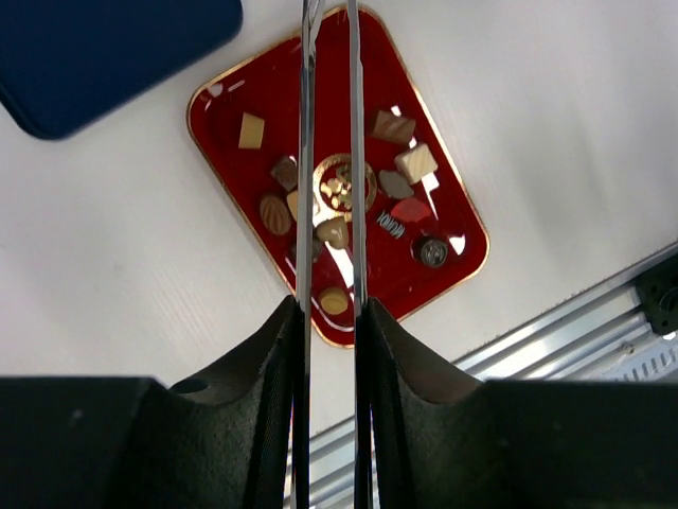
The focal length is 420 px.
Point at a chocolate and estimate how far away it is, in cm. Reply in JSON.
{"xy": [273, 212], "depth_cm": 32.7}
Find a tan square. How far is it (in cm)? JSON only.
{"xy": [252, 124], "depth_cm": 31.0}
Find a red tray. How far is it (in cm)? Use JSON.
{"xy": [260, 87], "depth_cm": 32.2}
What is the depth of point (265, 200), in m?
0.325
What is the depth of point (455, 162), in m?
0.357
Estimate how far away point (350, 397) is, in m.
0.386
